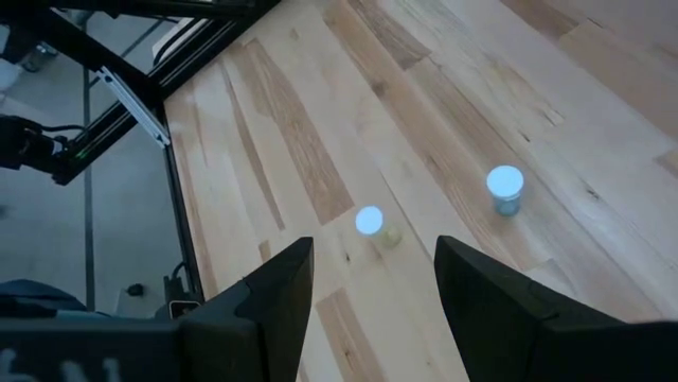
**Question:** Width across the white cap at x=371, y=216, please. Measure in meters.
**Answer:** Looks like 0.026 meters.

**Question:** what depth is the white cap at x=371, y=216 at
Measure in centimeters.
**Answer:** About 30.9 centimeters from the camera.

